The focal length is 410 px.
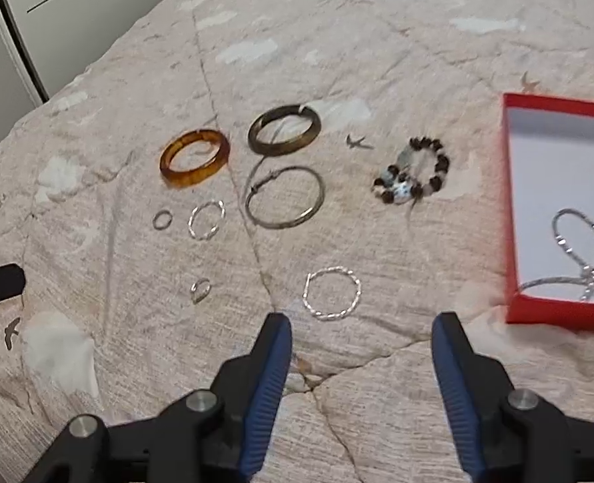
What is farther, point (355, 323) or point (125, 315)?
point (125, 315)

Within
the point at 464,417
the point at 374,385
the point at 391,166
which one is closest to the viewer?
the point at 464,417

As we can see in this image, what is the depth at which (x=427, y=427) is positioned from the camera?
0.195 metres

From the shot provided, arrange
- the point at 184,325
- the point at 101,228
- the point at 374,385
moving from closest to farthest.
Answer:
the point at 374,385 < the point at 184,325 < the point at 101,228

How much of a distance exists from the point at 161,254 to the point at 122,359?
3.95 inches

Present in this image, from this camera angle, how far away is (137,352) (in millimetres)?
291

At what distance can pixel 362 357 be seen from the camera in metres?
0.239

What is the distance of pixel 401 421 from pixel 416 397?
16 mm

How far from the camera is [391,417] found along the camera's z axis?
0.674 feet

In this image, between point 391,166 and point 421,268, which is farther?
point 391,166

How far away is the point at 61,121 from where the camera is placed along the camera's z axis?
58.2 cm

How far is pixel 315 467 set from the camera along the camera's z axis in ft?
0.652

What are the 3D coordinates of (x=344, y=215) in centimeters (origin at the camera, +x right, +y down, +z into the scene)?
(3.6, -2.0, 31.3)

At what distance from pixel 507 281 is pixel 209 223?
245 millimetres

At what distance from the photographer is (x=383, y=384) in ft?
0.726

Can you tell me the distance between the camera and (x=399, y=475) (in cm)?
18.2

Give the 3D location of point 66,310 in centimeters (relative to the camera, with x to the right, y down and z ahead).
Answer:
(-21.5, 6.5, 33.3)

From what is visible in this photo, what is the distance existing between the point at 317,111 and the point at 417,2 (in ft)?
1.275

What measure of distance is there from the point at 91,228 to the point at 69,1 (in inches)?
42.86

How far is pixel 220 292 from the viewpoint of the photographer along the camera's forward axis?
12.11 inches

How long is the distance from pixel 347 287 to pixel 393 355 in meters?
0.059

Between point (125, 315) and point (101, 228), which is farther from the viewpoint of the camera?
point (101, 228)

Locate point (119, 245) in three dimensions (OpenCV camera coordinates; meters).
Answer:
(-0.171, 0.006, 0.368)
